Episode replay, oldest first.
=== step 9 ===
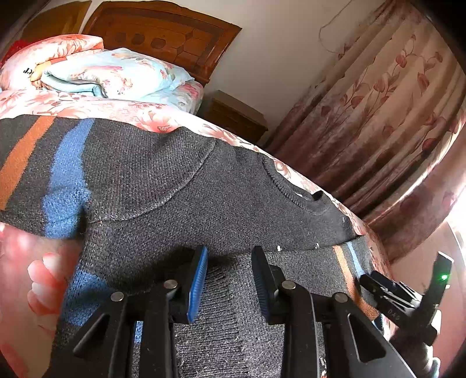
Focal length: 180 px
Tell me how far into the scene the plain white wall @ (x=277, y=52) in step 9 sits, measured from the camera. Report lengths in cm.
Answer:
~108.3 cm.
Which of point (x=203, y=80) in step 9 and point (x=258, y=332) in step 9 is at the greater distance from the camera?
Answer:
Point (x=203, y=80) in step 9.
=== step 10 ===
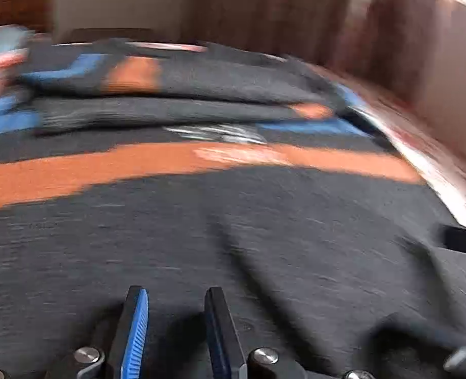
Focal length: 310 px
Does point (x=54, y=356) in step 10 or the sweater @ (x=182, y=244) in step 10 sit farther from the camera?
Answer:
The sweater @ (x=182, y=244) in step 10.
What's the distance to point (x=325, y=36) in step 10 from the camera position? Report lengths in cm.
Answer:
~69.2 cm.
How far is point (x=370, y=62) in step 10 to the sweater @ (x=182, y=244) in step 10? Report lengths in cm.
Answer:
~79.1 cm.
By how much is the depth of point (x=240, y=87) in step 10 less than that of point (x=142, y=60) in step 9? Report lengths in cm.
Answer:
29.3 cm.
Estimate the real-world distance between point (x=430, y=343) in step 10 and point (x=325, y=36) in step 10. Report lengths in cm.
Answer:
~74.0 cm.
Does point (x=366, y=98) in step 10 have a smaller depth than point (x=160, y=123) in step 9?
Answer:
No.
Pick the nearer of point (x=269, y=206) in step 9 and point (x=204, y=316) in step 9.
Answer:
Point (x=204, y=316) in step 9.
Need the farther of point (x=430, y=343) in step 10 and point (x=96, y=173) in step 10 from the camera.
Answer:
Point (x=96, y=173) in step 10.
